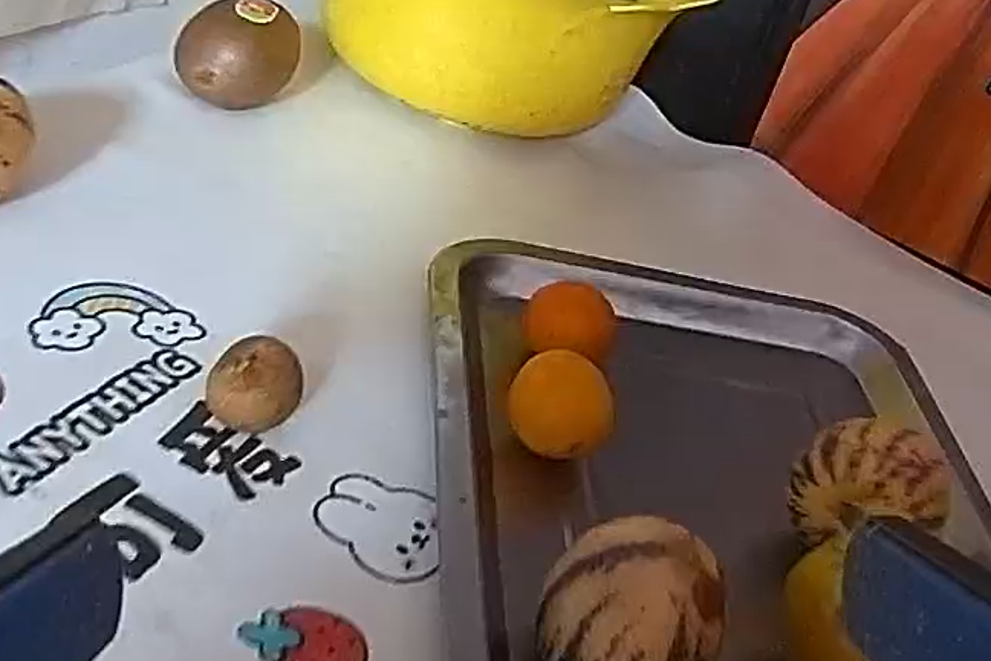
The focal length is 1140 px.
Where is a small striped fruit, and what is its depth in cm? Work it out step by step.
Location: (636, 594)
Edge pixels: (539, 611), (723, 625)
Apparent size = √((723 - 539)² + (625 - 611)²) = 185 px
Physical size ≈ 4.5 cm
Distance from the camera = focal length · physical size / apparent size = 1140 · 4.5 / 185 = 27.7 cm
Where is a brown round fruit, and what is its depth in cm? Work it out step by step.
Location: (237, 55)
Edge pixels: (188, 23), (292, 79)
Apparent size = √((292 - 188)² + (79 - 23)²) = 118 px
Physical size ≈ 5.4 cm
Distance from the camera = focal length · physical size / apparent size = 1140 · 5.4 / 118 = 52.2 cm
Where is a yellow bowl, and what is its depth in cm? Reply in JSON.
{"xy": [467, 42], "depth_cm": 51.9}
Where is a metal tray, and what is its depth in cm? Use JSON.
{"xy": [730, 380], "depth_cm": 43.3}
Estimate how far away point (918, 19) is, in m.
0.822
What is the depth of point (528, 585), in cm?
30.6
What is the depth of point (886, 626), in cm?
12.1
